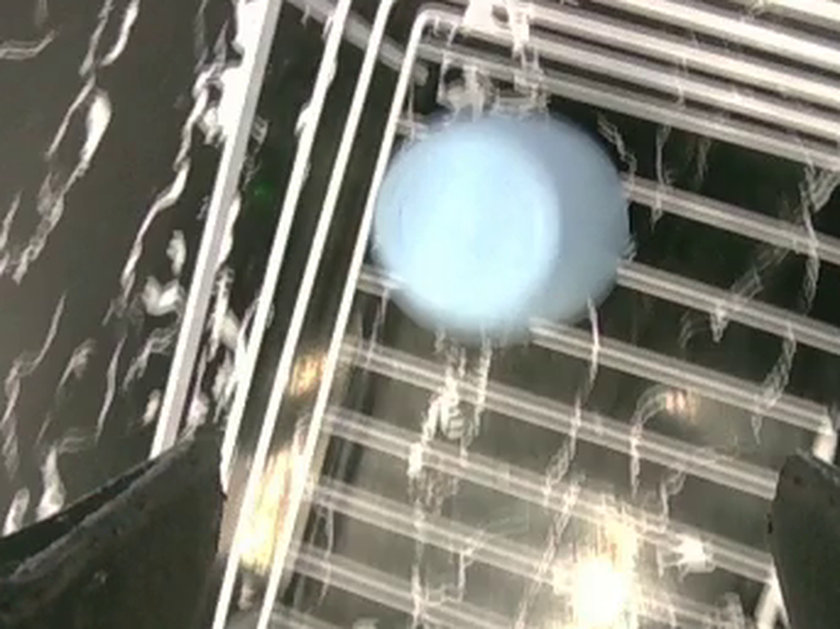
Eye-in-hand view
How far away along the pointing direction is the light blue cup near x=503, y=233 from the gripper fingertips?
0.106m.
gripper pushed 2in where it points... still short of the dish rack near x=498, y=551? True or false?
True.
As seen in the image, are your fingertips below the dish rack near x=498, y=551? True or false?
False.
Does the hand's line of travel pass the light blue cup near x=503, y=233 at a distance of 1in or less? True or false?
False.
